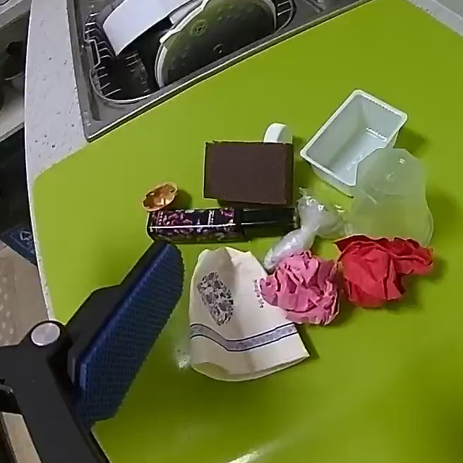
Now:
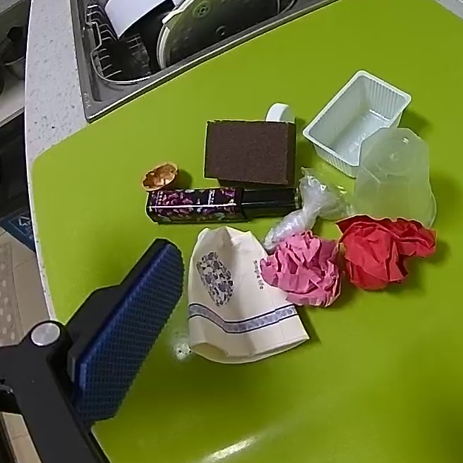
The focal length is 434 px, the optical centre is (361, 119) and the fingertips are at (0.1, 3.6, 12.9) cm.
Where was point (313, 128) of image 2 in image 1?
[311, 148]
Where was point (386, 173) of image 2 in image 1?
[383, 193]
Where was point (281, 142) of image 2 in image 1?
[279, 163]
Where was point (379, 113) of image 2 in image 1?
[376, 131]
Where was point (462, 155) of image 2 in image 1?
[460, 171]
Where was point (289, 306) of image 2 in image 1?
[289, 325]
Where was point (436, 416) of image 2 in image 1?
[439, 425]
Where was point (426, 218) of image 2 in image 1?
[423, 236]
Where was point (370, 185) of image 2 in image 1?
[368, 204]
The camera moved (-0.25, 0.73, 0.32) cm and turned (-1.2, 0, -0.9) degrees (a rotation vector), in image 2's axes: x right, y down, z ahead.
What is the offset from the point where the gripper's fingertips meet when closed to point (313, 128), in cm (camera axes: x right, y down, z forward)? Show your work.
Match in image 1: (311, 148)
Lens distortion: too large to triangulate
Depth by eye ~ 33.9 cm
Right of the camera = (x - centre x) * depth / focal length = (313 - 361) * 33.9 / 434 = -3.7 cm
Down from the camera = (y - centre y) * depth / focal length = (128 - 119) * 33.9 / 434 = 0.7 cm
From the fingertips = (right, down, depth) - fingertips = (-3.7, 0.7, 33.9) - (0.1, 3.6, 12.9) = (-3.8, -2.9, 21.0) cm
If I closed now, would that point be between the fingertips? no
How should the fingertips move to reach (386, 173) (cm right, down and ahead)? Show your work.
Match in image 1: (383, 193)
Lens distortion: small
Without the rotation = (383, 193) rotated by (1.2, 0, 0.9) degrees = (382, 184)
Disparity in y = 184 - 173 = 11 px
Pixels from centre = 184 - 119 = 65 px
Depth = (focal length * move down - pixels from centre * move ahead) / disparity = (434 * 0.73 - 65 * 0.32) / 11 = (316.82 - 20.8) / 11 = 296.02 / 11 = 26.9 cm
Right of the camera = (x - centre x) * depth / focal length = (386 - 361) * 26.9 / 434 = 1.5 cm
Down from the camera = (y - centre y) * depth / focal length = (173 - 119) * 26.9 / 434 = 3.3 cm
From the fingertips = (right, down, depth) - fingertips = (1.5, 3.3, 26.9) - (0.1, 3.6, 12.9) = (1.4, -0.3, 14.0) cm
If I closed now, would that point be between the fingertips? no
